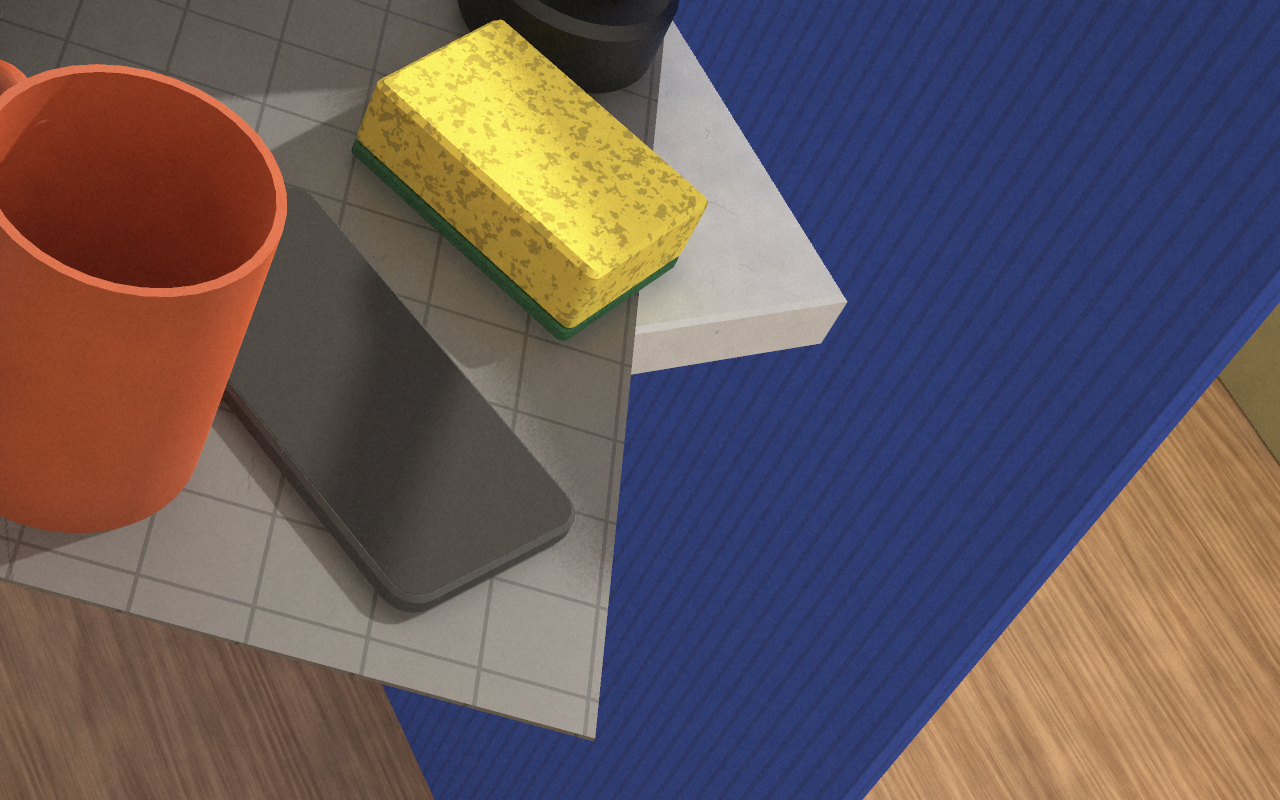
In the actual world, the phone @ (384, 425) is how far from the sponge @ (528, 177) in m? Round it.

0.11

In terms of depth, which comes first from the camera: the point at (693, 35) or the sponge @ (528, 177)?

sponge @ (528, 177)

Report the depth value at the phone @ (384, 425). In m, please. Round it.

0.75

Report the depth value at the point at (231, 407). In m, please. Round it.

0.74

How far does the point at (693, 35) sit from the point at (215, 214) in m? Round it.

0.68

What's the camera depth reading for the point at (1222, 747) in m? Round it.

2.08

